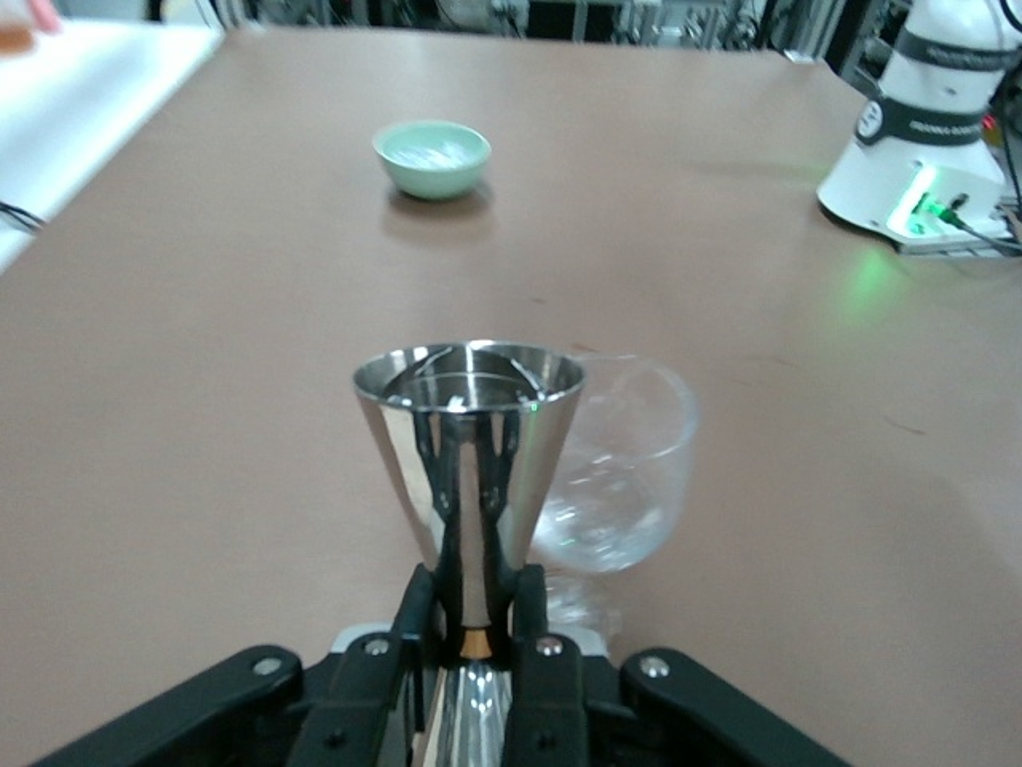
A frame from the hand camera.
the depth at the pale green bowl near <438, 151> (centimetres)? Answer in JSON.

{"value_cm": 78.5}

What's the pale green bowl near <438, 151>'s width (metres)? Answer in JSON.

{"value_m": 0.120}

